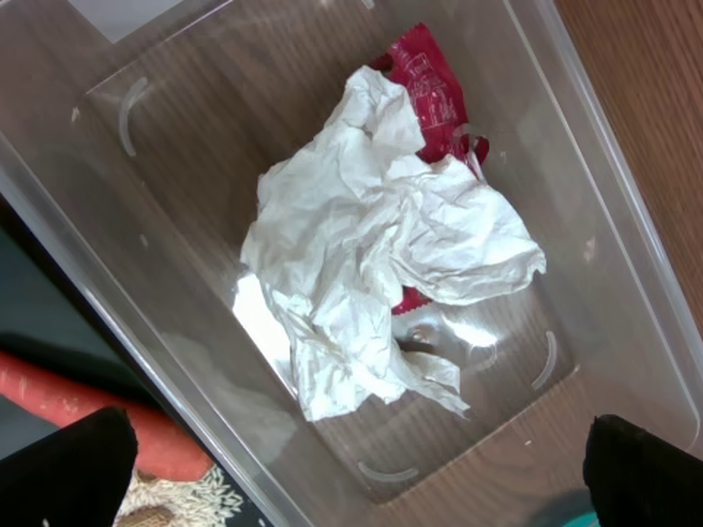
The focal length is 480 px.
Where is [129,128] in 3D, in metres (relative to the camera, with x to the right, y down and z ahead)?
(-0.110, -0.067, 0.238)

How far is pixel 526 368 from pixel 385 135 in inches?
7.09

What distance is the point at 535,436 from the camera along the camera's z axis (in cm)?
30.9

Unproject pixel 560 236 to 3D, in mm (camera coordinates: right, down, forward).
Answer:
(128, -17, 288)

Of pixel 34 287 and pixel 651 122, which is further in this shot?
pixel 651 122

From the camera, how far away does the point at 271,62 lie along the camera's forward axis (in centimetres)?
24.4

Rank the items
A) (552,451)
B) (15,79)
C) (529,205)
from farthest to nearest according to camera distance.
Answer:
1. (552,451)
2. (529,205)
3. (15,79)

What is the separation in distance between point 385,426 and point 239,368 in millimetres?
96

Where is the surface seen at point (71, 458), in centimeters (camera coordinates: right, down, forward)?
(-4.4, 3.1, 7.6)

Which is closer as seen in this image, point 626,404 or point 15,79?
point 15,79

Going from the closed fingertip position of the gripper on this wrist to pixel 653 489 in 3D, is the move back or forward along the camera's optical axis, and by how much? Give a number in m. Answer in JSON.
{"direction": "back", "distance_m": 0.022}

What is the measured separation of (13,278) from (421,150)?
0.682 ft

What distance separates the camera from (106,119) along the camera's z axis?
0.23 metres

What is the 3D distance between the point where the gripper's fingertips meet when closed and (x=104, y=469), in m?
0.05

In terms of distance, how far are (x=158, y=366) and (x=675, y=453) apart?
8.58 inches

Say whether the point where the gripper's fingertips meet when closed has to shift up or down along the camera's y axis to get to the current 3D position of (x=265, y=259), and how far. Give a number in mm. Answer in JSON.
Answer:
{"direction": "up", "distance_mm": 36}

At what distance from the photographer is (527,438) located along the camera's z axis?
308mm

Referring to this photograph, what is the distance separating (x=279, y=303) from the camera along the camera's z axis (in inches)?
9.26

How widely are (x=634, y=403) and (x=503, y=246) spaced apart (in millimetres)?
180

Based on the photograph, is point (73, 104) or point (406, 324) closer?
point (73, 104)

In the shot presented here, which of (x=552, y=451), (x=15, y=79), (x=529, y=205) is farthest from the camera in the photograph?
(x=552, y=451)

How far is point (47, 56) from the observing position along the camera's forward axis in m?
0.23

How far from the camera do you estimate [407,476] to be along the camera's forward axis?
0.30 meters

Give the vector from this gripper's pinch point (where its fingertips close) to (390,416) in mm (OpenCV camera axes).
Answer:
(22, 59, 193)

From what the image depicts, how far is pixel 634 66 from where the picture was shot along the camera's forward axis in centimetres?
27.8

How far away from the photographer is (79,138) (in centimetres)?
23.4

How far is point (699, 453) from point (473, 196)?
162mm
